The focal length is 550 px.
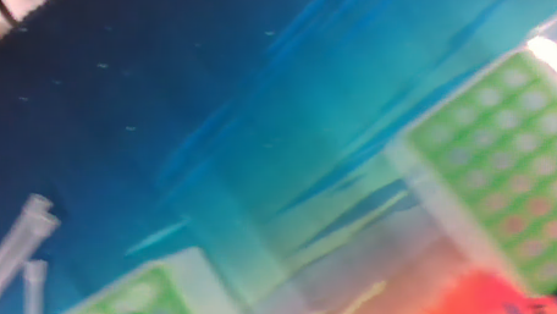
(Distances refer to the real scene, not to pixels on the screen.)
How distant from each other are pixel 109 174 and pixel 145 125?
5.2cm

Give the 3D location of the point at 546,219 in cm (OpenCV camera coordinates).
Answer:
(15.3, 3.6, 31.9)

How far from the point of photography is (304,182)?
1.509ft

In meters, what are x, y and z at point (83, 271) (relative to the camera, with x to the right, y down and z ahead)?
(-0.167, 0.098, 0.465)

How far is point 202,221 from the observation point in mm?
462

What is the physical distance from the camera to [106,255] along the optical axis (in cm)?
46.4

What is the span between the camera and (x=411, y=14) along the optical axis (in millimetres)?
460

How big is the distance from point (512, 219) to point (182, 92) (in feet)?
0.90

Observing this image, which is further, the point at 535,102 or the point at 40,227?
the point at 40,227

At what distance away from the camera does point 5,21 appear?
18.77 inches

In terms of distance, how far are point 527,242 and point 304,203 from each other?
0.604 feet

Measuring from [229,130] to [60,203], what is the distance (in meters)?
0.16

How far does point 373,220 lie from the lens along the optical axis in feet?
1.50

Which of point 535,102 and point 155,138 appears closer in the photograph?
point 535,102

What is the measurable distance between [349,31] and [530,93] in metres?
0.18

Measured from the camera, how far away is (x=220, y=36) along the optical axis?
1.531 ft

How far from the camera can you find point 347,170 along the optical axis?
1.504 feet

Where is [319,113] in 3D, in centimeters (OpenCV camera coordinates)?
(3.4, -3.6, 46.1)

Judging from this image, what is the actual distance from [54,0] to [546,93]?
1.274ft

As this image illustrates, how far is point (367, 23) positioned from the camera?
1.514 feet

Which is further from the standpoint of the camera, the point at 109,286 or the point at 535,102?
the point at 109,286
